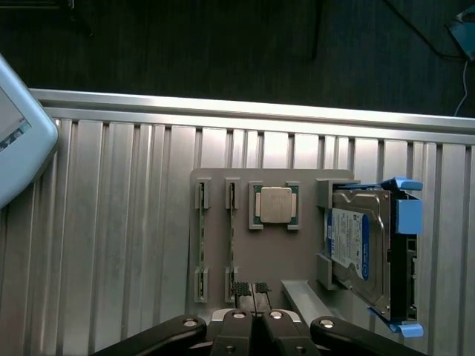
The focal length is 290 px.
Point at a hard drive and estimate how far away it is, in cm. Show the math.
Position in the image: (373, 263)
Edges: (371, 189), (371, 306)
Size in the image = 306 - 189 = 117 px
Physical size ≈ 10.0 cm
Distance = focal length × physical size / size in the image = 290 × 10.0 / 117 = 24.8 cm
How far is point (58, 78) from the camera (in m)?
1.199
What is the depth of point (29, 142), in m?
0.329
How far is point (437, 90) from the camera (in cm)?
129.5
